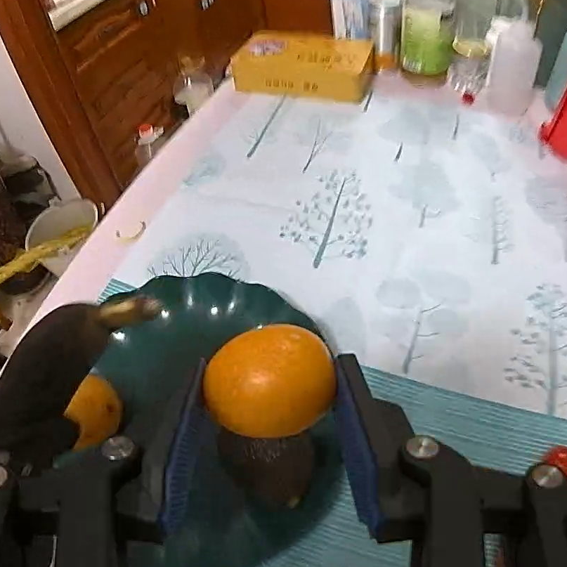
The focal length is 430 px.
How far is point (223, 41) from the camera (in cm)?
184.8
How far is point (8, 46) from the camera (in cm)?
87.1
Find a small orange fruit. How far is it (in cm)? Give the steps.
Position in the image: (272, 380)
Opposite edges: (204, 381), (335, 381)
Size in pixels = 335 - 204 = 131 px
Physical size ≈ 3.5 cm
Depth = focal length · physical size / size in pixels = 430 · 3.5 / 131 = 11.5 cm
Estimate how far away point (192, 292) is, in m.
0.348
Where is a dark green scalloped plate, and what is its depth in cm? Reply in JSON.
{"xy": [225, 536], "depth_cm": 23.6}
